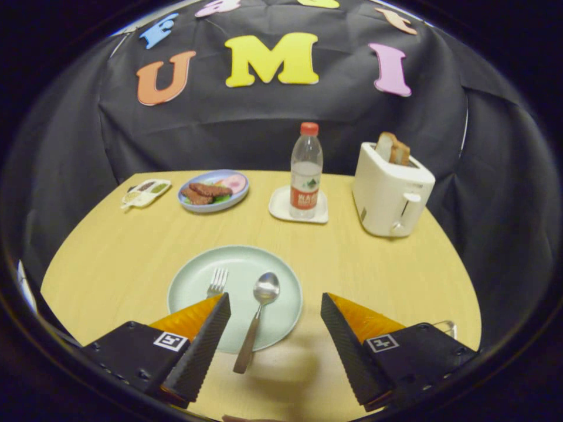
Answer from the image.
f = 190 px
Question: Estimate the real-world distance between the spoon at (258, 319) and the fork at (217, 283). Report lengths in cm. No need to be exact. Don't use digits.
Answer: Ten centimetres

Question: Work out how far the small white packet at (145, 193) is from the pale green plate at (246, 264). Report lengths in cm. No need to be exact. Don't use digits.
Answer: Forty-eight centimetres

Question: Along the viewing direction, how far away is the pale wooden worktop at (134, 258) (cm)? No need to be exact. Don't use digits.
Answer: Thirty-one centimetres

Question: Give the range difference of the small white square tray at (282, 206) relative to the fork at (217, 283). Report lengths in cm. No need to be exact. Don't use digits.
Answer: Nineteen centimetres

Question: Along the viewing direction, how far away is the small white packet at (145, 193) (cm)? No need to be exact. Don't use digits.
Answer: Fifty-one centimetres

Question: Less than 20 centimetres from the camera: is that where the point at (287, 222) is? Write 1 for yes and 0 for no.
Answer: 0

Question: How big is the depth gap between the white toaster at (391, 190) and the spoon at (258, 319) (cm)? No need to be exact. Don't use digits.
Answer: Seven centimetres

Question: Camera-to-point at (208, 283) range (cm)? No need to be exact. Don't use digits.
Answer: Twenty-eight centimetres

